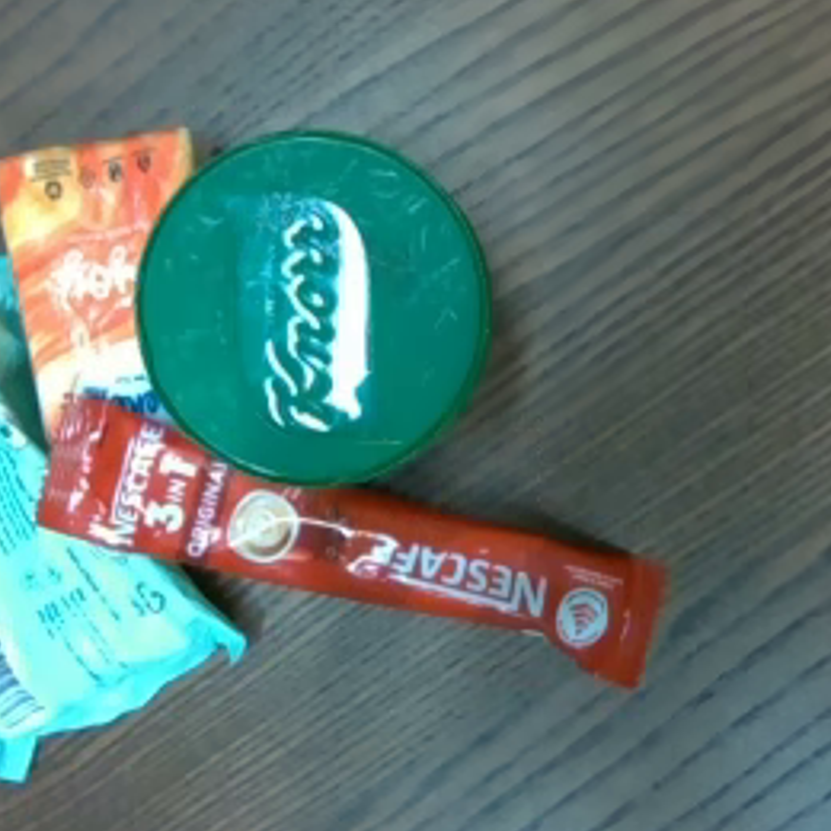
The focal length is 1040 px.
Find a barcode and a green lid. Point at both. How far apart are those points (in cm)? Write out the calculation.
Barcode: at (11, 707), depth ≈ 26.5 cm
Green lid: at (318, 282), depth ≈ 19.0 cm
Gap across the image ≈ 13.5 cm
Depth gap = 26.5 − 19.0 = 7.5 cm
Straight-line distance = √(gap across the image² + depth gap²) = √(13.5² + 7.5²) = 15.4 cm
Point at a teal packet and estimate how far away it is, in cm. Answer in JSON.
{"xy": [52, 628], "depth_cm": 26.0}
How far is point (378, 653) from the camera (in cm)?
27.9
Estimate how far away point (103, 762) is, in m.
0.285
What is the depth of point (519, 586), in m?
0.258
